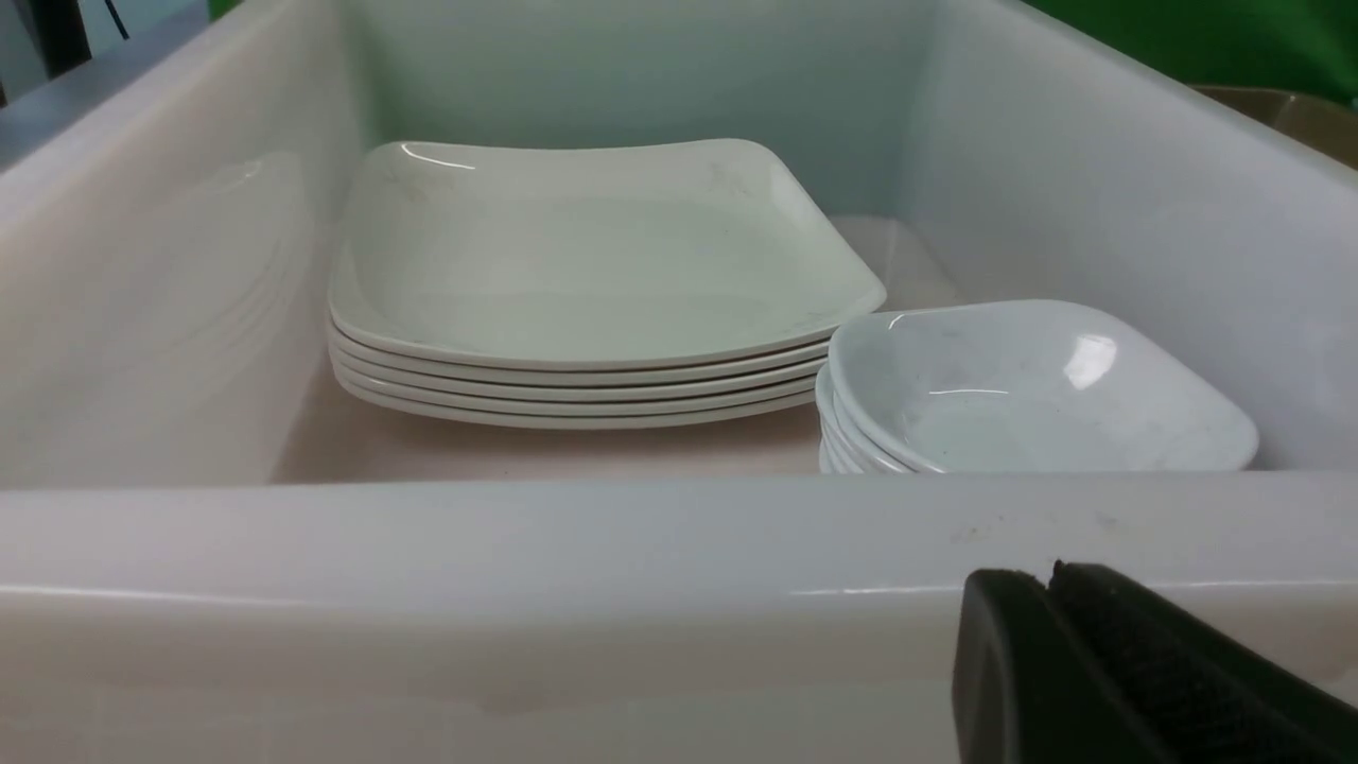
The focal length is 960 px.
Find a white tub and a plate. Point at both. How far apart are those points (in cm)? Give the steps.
White tub: at (676, 617), depth ≈ 12.5 cm
Plate: at (653, 256), depth ≈ 46.7 cm
Difference across the image ≈ 9.7 cm
Depth difference = 46.7 - 12.5 = 34.2 cm
Distance = √(difference across the image² + depth difference²) = √(9.7² + 34.2²) = 35.5 cm
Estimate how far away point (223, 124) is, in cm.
32.7
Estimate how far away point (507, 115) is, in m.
0.540
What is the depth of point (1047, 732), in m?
0.086
